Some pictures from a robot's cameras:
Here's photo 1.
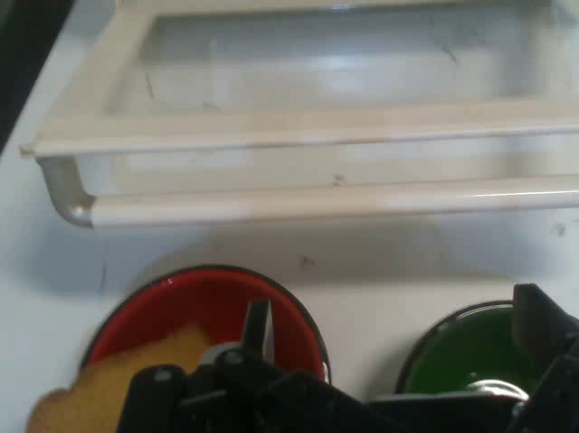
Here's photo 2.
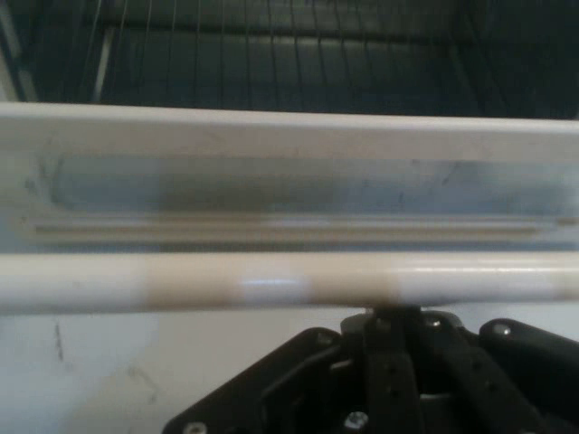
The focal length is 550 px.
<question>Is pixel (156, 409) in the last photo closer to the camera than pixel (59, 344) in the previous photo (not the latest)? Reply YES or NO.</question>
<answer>YES</answer>
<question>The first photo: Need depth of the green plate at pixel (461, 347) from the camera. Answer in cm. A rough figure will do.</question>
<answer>approx. 35 centimeters</answer>
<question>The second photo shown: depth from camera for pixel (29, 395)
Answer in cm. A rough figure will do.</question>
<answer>approx. 35 centimeters</answer>
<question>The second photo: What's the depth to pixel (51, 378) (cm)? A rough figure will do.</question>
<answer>approx. 35 centimeters</answer>
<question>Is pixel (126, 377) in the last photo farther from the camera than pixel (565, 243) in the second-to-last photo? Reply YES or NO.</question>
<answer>NO</answer>
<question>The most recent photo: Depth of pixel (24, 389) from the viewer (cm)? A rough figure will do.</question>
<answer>approx. 35 centimeters</answer>
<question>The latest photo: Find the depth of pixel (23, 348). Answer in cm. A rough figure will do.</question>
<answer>approx. 36 centimeters</answer>
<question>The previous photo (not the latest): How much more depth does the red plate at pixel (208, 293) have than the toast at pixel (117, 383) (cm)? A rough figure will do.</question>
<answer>approx. 5 centimeters</answer>
